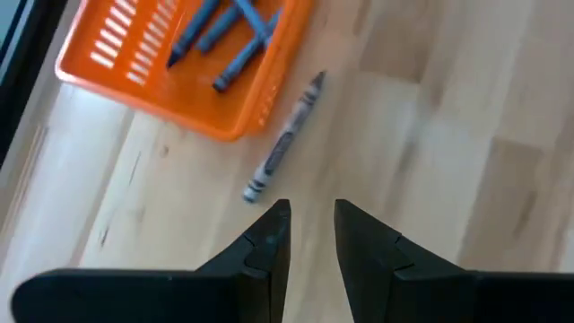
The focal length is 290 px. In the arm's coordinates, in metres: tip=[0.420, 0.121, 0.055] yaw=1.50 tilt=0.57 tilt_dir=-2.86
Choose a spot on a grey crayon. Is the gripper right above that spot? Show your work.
Grey crayon: at (286, 139)
Going straight down, the gripper lands at: (329, 215)
Error right in the image ≈ -0.024 m
Error up in the image ≈ 0.045 m
Image right, in the arm's axes = (cos(yaw), sin(yaw)) = (cos(1.50), sin(1.50)) = (0.071, 0.997)
Image up, in the arm's axes = (-sin(yaw), cos(yaw)) = (-0.997, 0.071)
Move = error right · image right + error up · image up = -0.024 · (0.071, 0.997) + 0.045 · (-0.997, 0.071) = (-0.047, -0.021) m
Target = tip + move = (0.420, 0.121) + (-0.047, -0.021) = (0.373, 0.100) m
Distance to move = √((-0.047)² + (-0.021)²) = 0.051 m
Lined up (within 0.02 m)? 0.051 ≥ 0.02, so no
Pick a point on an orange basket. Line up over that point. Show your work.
Orange basket: at (134, 73)
Going straight down, the gripper lands at: (329, 215)
Error right in the image ≈ -0.121 m
Error up in the image ≈ 0.091 m
Image right, in the arm's axes = (cos(yaw), sin(yaw)) = (cos(1.50), sin(1.50)) = (0.071, 0.997)
Image up, in the arm's axes = (-sin(yaw), cos(yaw)) = (-0.997, 0.071)
Move = error right · image right + error up · image up = -0.121 · (0.071, 0.997) + 0.091 · (-0.997, 0.071) = (-0.099, -0.114) m
Target = tip + move = (0.420, 0.121) + (-0.099, -0.114) = (0.321, 0.007) m
Distance to move = √((-0.099)² + (-0.114)²) = 0.151 m
Lined up before moving (within 0.02 m)? 0.151 ≥ 0.02, so no
